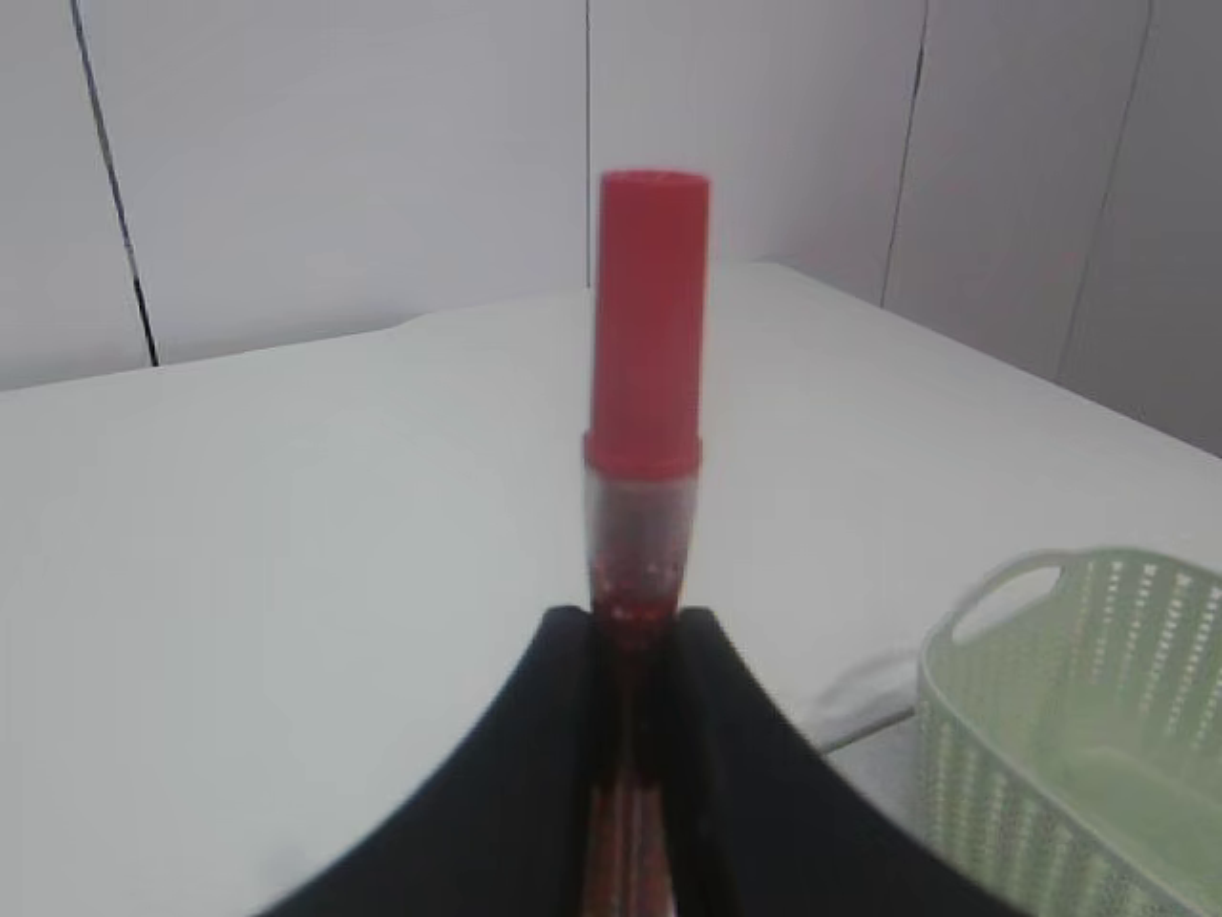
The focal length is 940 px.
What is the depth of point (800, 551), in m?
0.530
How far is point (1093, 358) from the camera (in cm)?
125.2
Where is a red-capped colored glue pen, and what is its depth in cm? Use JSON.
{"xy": [642, 440], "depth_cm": 10.2}
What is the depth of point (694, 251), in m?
0.098
